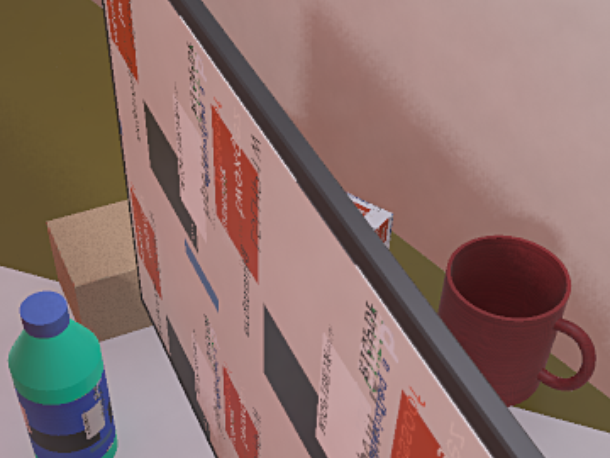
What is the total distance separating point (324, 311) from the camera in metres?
0.342

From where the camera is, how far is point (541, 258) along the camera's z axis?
742 mm

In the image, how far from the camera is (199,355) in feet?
1.859

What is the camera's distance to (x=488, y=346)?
0.702 meters

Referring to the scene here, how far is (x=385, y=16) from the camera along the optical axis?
1.270 meters

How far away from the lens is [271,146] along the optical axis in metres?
0.349

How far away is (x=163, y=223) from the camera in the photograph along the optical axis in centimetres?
55.9
